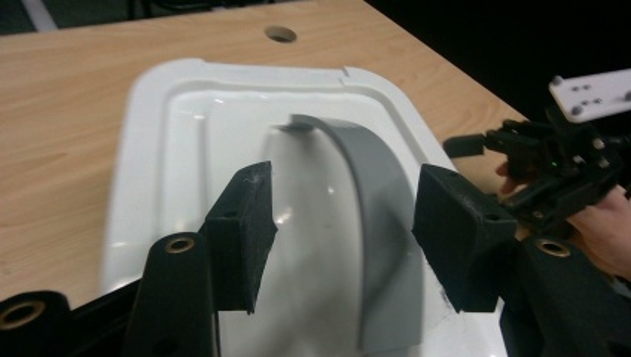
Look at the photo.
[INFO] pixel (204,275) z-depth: 2.4 inches
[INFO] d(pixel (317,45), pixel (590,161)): 14.8 inches
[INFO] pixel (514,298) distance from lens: 2.8 inches
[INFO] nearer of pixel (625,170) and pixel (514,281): Pixel (514,281)
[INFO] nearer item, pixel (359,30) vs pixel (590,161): Pixel (590,161)
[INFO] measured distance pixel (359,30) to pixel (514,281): 22.0 inches
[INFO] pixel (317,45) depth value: 19.5 inches
